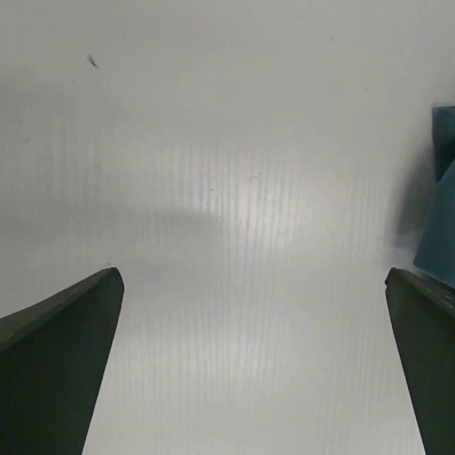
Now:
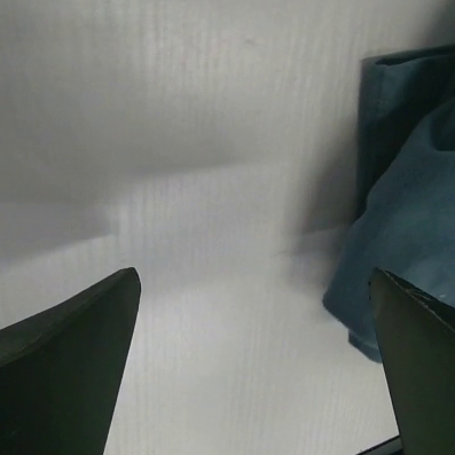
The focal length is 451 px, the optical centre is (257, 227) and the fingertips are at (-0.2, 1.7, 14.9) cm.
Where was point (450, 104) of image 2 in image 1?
out of view
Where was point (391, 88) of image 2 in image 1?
[454, 122]
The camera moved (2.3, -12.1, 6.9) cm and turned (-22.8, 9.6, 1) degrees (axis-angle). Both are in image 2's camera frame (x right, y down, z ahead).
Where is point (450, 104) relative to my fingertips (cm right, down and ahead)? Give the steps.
Match in image 1: out of view, so can't triangulate
Estimated depth ≈ 18.9 cm
Right of the camera = (x − centre x) × depth ÷ focal length = (450 − 257) × 18.9 ÷ 451 = 8.1 cm
Down from the camera = (y − centre y) × depth ÷ focal length = (104 − 227) × 18.9 ÷ 451 = -5.2 cm
Offset = (right, down, depth) − fingertips = (8.1, -5.2, 18.9) − (-0.2, 1.7, 14.9) = (8.3, -6.9, 4.0) cm
Is that point where the fingertips would close? no
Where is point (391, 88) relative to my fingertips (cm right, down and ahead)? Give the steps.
Match in image 1: (454, 122)
Lens distortion: small
With the camera's turn undone = (454, 122) rotated by (22.8, -9.6, -1) degrees = (393, -88)
Parallax in y = -88 − 88 = -176 px
Pixels from centre = -88 − 227 = -315 px
Depth = (focal length × move down − pixels from centre × move ahead) ÷ parallax = (451 × (-12.1) − (-315) × 6.9) ÷ (-176) = (-5457.1 − (-2173.5)) ÷ (-176) = -3283.6 ÷ (-176) = 18.7 cm
Right of the camera = (x − centre x) × depth ÷ focal length = (391 − 257) × 18.7 ÷ 451 = 5.6 cm
Down from the camera = (y − centre y) × depth ÷ focal length = (88 − 227) × 18.7 ÷ 451 = -5.8 cm
Offset = (right, down, depth) − fingertips = (5.6, -5.8, 18.7) − (-0.2, 1.7, 14.9) = (5.8, -7.5, 3.8) cm
Is that point where the fingertips would close? no
